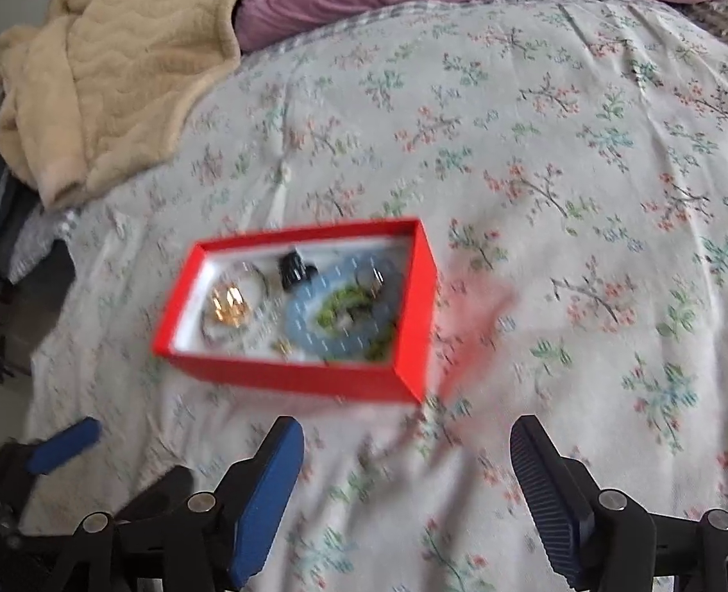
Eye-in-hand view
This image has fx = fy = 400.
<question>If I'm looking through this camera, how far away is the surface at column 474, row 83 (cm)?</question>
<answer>~31.9 centimetres</answer>
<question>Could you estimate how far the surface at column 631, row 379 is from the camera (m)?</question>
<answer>~0.170 metres</answer>
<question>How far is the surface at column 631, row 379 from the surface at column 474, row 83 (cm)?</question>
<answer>~28.8 centimetres</answer>
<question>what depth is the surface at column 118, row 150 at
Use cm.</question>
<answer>~53.8 centimetres</answer>
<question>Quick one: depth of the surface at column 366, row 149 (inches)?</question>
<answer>~13.6 inches</answer>
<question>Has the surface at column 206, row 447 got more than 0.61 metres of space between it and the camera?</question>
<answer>no</answer>
